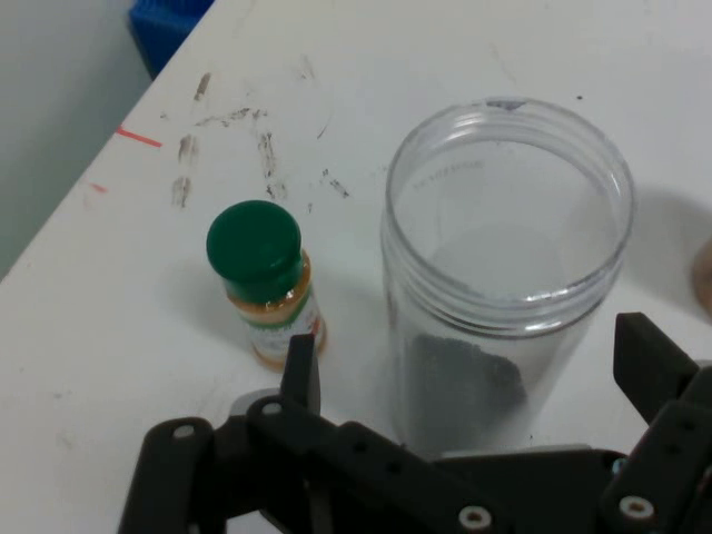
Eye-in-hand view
Query: In terms of depth, which comes first from the camera: the spot at column 92, row 218 or the spot at column 419, row 244?
Result: the spot at column 419, row 244
Query: Compared to the spot at column 121, row 433, how much farther from the lens is the spot at column 388, row 66?
Result: approx. 10.5 centimeters
Query: Which is closer to the camera if you compare the spot at column 386, row 368 and the spot at column 561, row 29?
Result: the spot at column 386, row 368
Query: Judge whether the spot at column 557, row 319 lies more than 30 centimeters away from the camera.
Result: no
Query: Please determine how far apart the spot at column 92, row 218 and the spot at column 388, row 66 are.
Result: approx. 20.4 centimeters
Query: Please compute the straight-line distance between the spot at column 386, row 368 and the spot at column 557, row 319.
Result: approx. 17.5 centimeters
